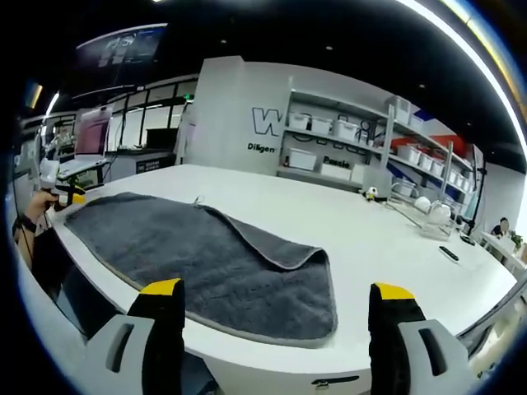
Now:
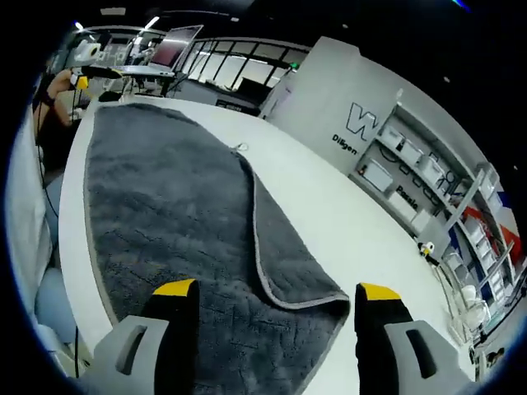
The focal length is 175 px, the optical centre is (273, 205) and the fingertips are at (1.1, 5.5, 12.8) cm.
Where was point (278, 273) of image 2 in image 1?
[278, 256]
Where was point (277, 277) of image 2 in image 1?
[280, 258]
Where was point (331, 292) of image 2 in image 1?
[310, 250]
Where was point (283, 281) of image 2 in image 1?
[283, 258]
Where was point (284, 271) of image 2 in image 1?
[280, 254]
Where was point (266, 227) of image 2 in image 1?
[255, 239]
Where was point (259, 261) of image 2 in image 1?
[266, 256]
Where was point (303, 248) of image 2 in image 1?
[281, 239]
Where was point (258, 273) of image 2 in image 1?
[271, 261]
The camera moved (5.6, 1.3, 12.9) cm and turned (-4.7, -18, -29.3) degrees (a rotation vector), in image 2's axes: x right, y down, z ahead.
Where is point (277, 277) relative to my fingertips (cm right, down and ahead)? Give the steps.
Match in image 1: (280, 258)
Lens distortion: too large to triangulate
Depth ≈ 17.6 cm
Right of the camera ≈ 0.4 cm
Down from the camera ≈ 7.8 cm
Offset = (right, down, depth) - fingertips = (0.4, 7.8, 17.6) - (1.1, 5.5, 12.8) = (-0.7, 2.3, 4.8) cm
Between the fingers? no
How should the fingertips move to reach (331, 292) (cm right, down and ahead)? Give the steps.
Match in image 1: (310, 250)
Lens distortion: too large to triangulate
Depth ≈ 17.0 cm
Right of the camera ≈ 6.4 cm
Down from the camera ≈ 9.7 cm
Offset = (right, down, depth) - fingertips = (6.4, 9.7, 17.0) - (1.1, 5.5, 12.8) = (5.3, 4.2, 4.2) cm
Between the fingers? no
